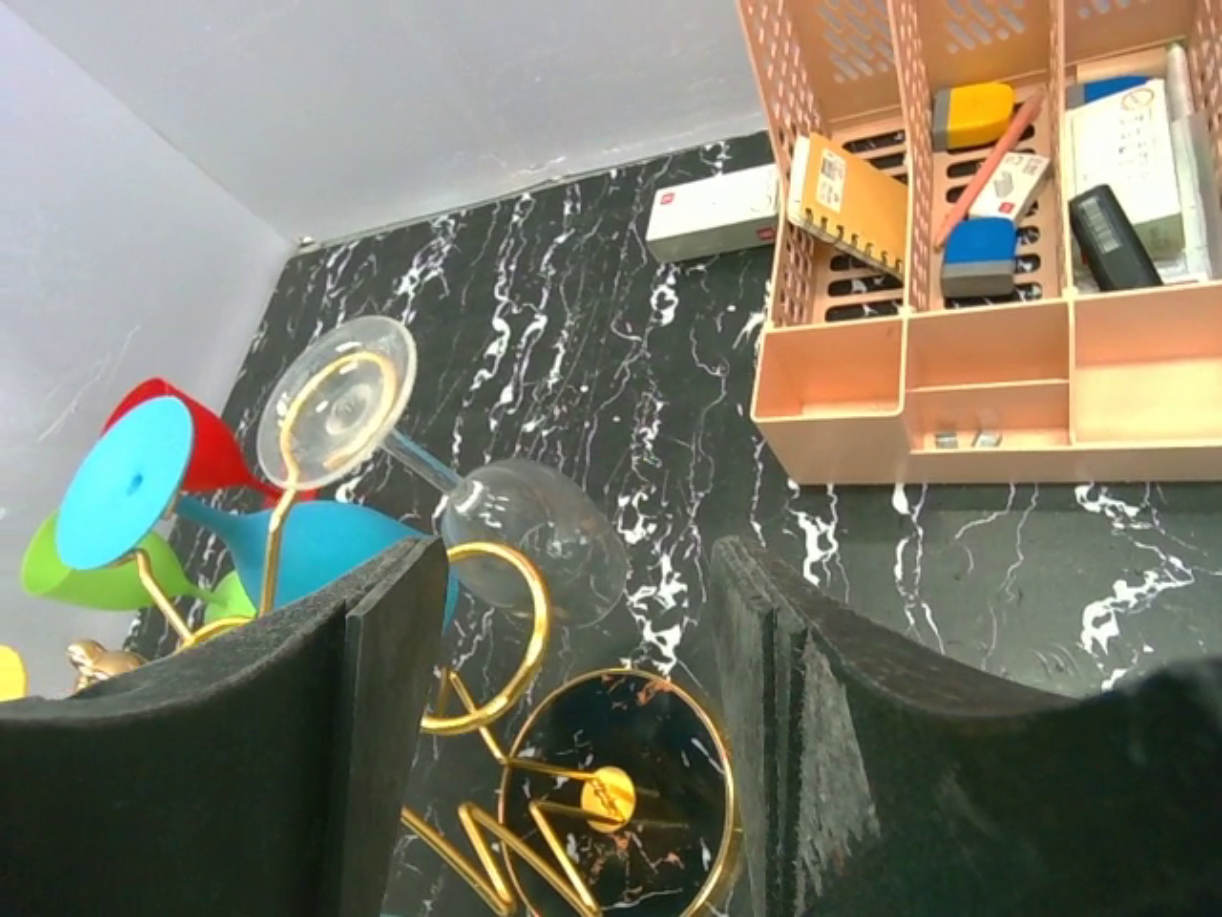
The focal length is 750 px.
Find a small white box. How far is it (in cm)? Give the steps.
Location: (715, 214)
Edges: (706, 181), (721, 252)
Apparent size = sqrt((721 - 706)^2 + (252 - 181)^2) = 73 px
Real size: about 6.0 cm
Depth = focal length * real size / apparent size = 750 * 6.0 / 73 = 61.6 cm
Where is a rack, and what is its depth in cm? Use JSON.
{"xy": [1096, 386], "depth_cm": 40.9}
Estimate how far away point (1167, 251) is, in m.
0.421
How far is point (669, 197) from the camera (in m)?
0.630
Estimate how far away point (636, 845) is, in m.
0.422
